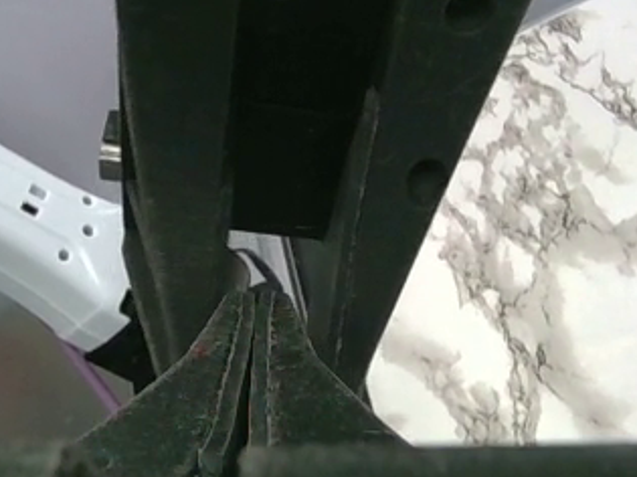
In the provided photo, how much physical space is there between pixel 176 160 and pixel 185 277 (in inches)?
0.87

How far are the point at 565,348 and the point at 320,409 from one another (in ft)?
1.252

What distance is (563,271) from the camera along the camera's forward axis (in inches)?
18.77

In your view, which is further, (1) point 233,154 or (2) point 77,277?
(2) point 77,277

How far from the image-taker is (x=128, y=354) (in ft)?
1.322

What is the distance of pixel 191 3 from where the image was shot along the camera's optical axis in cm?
12.7

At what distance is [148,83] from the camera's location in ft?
0.446

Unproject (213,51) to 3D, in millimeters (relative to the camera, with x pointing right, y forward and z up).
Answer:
(-18, 133, 32)

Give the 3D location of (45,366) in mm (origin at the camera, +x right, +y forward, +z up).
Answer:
(-216, 624, -101)

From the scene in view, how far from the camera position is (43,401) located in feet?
1.971

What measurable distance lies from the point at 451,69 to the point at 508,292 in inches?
14.29

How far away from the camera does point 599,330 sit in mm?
443

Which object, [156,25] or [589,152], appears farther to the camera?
[589,152]

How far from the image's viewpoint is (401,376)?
479mm

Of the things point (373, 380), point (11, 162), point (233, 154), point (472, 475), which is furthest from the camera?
point (373, 380)

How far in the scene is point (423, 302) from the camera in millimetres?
508

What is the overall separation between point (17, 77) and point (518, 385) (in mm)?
453

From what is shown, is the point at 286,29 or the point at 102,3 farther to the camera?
the point at 102,3

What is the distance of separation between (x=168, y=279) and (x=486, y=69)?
69mm

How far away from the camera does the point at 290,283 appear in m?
0.571

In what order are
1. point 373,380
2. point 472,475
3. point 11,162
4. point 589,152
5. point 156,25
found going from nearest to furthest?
point 472,475, point 156,25, point 11,162, point 373,380, point 589,152

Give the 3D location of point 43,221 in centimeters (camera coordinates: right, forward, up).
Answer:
(-13.0, 37.2, 0.8)

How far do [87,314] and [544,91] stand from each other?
14.45 inches
